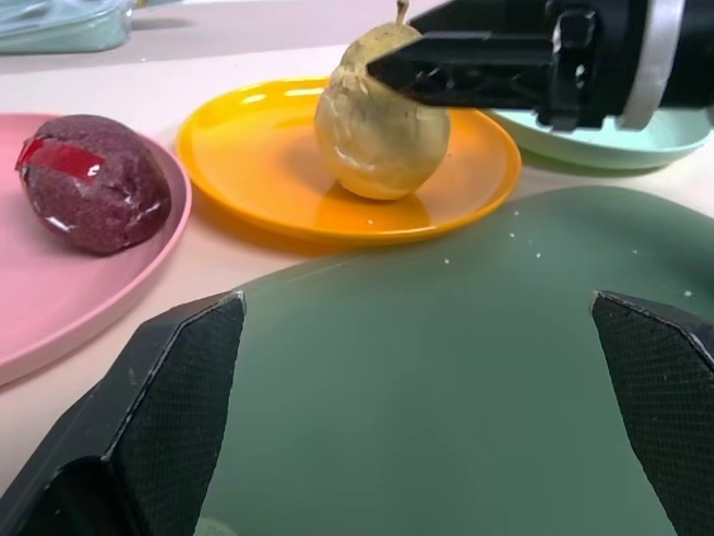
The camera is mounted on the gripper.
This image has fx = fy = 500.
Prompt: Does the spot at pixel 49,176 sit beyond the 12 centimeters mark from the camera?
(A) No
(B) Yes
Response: B

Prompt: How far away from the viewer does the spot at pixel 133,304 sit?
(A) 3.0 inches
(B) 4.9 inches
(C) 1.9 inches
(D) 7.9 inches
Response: D

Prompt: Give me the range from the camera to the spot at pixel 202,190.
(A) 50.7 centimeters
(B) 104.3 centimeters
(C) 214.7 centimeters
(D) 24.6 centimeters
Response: D

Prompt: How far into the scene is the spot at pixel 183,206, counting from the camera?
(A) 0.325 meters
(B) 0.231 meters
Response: B

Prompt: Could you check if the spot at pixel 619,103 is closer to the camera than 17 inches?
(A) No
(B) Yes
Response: B

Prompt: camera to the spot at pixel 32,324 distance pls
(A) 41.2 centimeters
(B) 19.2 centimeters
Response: B

